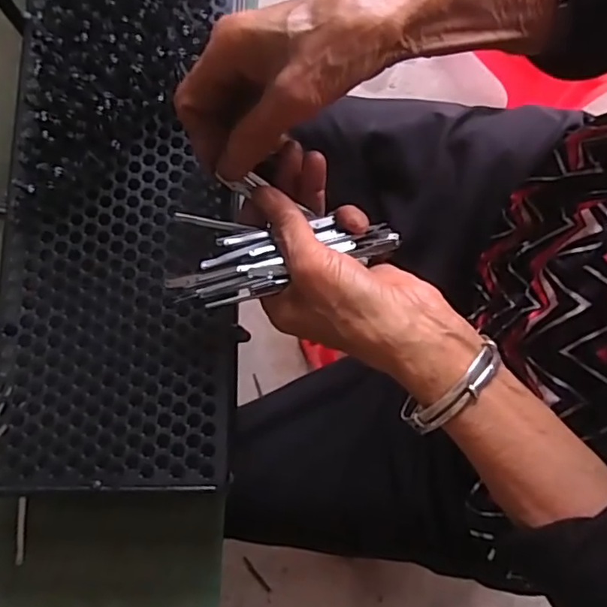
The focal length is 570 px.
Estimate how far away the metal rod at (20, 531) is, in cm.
37.7
